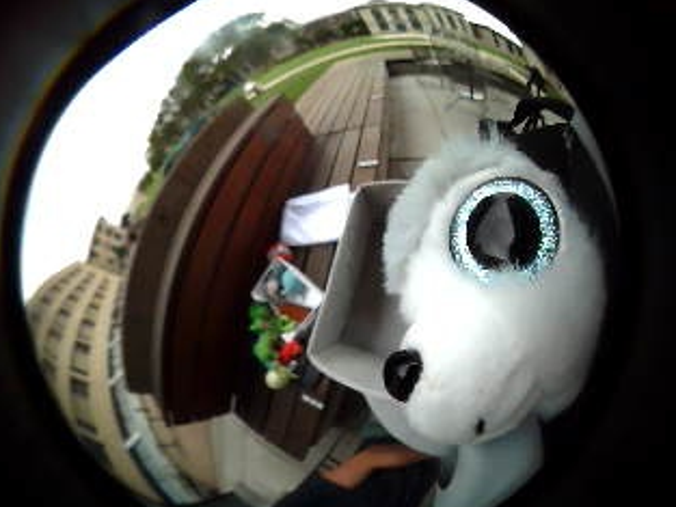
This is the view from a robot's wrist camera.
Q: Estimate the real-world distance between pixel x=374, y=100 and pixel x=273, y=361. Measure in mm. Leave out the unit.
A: 2272
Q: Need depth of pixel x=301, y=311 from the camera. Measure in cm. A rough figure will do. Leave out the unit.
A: 79
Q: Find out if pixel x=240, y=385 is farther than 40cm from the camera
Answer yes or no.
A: yes
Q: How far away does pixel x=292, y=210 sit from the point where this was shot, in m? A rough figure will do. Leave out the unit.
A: 1.00
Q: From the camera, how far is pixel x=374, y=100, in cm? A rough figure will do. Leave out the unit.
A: 130
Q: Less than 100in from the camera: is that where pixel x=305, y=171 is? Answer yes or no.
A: yes
